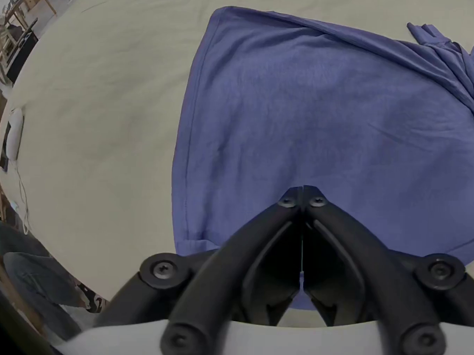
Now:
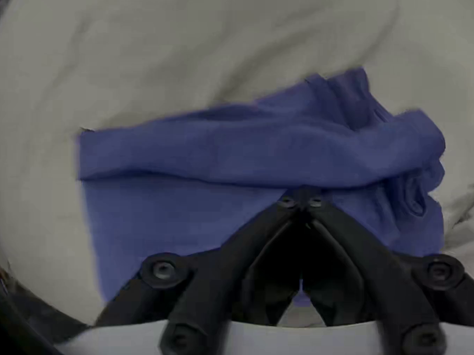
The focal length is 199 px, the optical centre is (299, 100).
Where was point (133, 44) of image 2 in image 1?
[299, 70]
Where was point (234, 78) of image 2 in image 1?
[391, 121]
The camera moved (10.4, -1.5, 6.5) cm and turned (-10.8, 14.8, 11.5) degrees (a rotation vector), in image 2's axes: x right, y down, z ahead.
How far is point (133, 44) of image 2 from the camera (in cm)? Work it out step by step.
In image 1: (299, 70)
Lens distortion: too large to triangulate
Estimated depth ≈ 15.7 cm
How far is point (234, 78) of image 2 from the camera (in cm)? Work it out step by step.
In image 1: (391, 121)
Lens distortion: too large to triangulate
Estimated depth ≈ 16.8 cm
